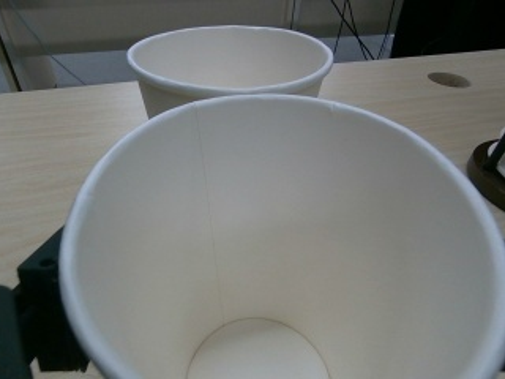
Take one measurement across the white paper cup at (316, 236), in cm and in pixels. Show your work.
True size ≈ 8.1 cm
Edges: (63, 236), (501, 236)
Apparent size = 501 - 63 = 438 px
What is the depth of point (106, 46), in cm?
146.7
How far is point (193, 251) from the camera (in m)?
0.116
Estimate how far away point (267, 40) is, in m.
0.178
